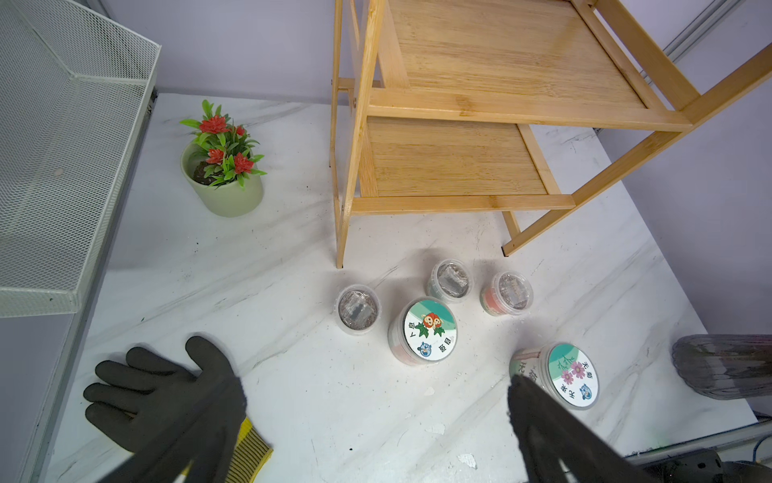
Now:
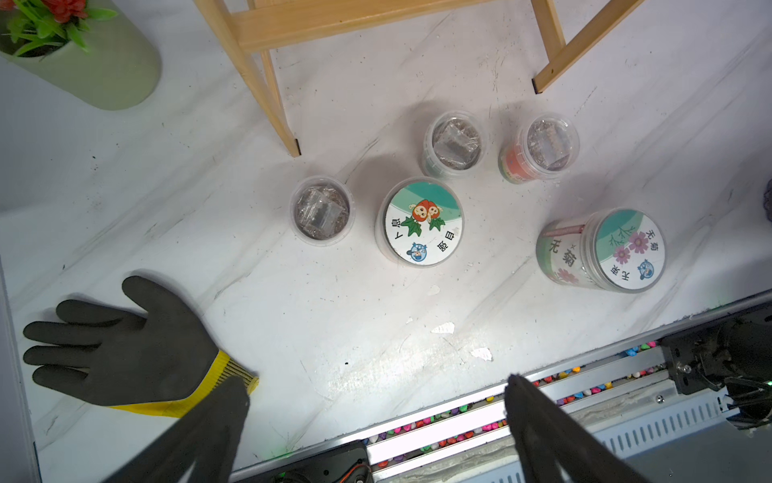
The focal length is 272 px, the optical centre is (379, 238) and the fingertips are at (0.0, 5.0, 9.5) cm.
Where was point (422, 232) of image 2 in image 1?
[429, 335]
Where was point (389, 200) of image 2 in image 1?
[408, 308]
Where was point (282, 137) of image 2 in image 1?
[340, 255]
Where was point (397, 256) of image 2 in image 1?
[410, 350]
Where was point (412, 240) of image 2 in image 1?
[422, 340]
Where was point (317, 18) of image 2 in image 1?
[391, 206]
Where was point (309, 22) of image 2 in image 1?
[387, 208]
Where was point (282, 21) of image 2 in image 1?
[374, 204]
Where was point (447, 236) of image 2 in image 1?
[446, 341]
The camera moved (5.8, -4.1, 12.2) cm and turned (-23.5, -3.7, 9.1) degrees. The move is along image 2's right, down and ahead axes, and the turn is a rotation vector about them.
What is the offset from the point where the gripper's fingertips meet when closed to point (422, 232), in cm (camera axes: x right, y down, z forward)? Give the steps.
In image 1: (429, 335)
Lens distortion: small
Without the rotation = (429, 335) rotated by (23.5, 3.7, -9.1) degrees = (450, 210)
Parallax in x = 450 − 422 = 28 px
Pixels from centre = 450 − 379 = 71 px
Depth = (focal length × move right − pixels from centre × move ahead) ÷ parallax = (272 × 5.8 − 71 × 12.2) ÷ 28 = (1577.6 − 866.2) ÷ 28 = 711.4 ÷ 28 = 25.4 cm
Right of the camera = (x − centre x) × depth ÷ focal length = (422 − 379) × 25.4 ÷ 272 = 4.0 cm
Down from the camera = (y − centre y) × depth ÷ focal length = (232 − 238) × 25.4 ÷ 272 = -0.6 cm
Offset = (right, down, depth) − fingertips = (4.0, -0.6, 25.4) − (0.0, 5.0, 9.5) = (4.0, -5.6, 15.9) cm
Between the fingers? no
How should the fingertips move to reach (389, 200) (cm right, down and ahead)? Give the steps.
In image 1: (408, 308)
Lens distortion: small
Without the rotation = (408, 308) rotated by (23.5, 3.7, -9.1) degrees = (427, 188)
Parallax in x = 427 − 389 = 38 px
Pixels from centre = 427 − 379 = 48 px
Depth = (focal length × move right − pixels from centre × move ahead) ÷ parallax = (272 × 5.8 − 48 × 12.2) ÷ 38 = (1577.6 − 585.6) ÷ 38 = 992 ÷ 38 = 26.1 cm
Right of the camera ≈ 0.9 cm
Down from the camera ≈ -3.4 cm
Offset = (right, down, depth) − fingertips = (0.9, -3.4, 26.1) − (0.0, 5.0, 9.5) = (0.9, -8.4, 16.6) cm
Between the fingers? no
